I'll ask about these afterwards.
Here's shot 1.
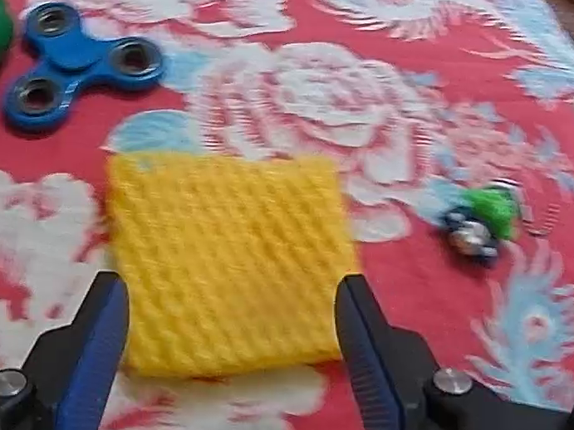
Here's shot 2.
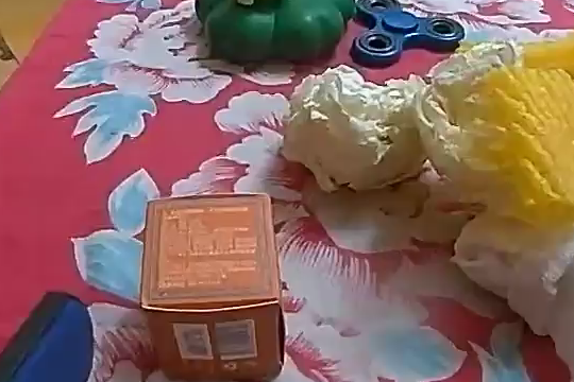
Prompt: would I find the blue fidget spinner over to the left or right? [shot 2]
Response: right

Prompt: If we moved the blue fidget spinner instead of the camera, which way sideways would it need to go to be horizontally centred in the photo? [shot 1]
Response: right

